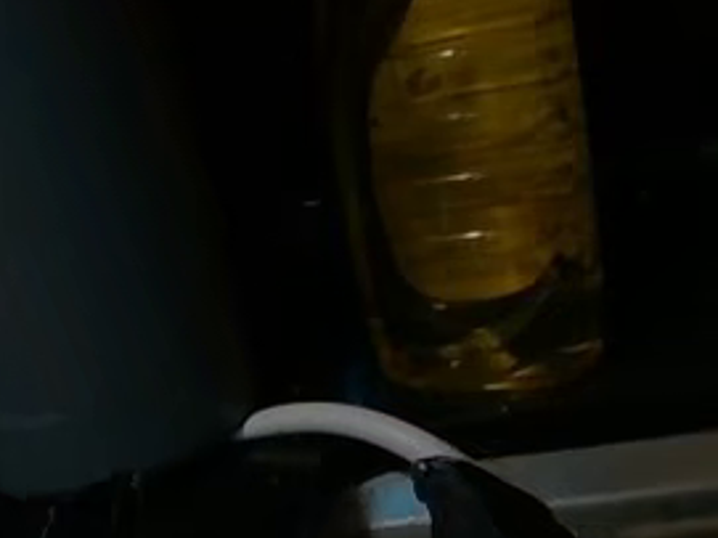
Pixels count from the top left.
[INFO] 3D distance between the surface at (565, 25) and the surface at (332, 72) (cm): 7.5
[INFO] true distance the surface at (139, 80) to the surface at (507, 324) (cm): 15.0
[INFO] spatial distance the surface at (67, 396) to the surface at (525, 372) (cm): 15.6
[INFO] depth to the surface at (67, 396) (cm): 33.7
[INFO] the surface at (525, 372) distance from viewpoint (cm): 38.0
[INFO] the surface at (507, 324) range from camera (cm): 38.1
[INFO] depth to the surface at (502, 261) (cm): 37.8
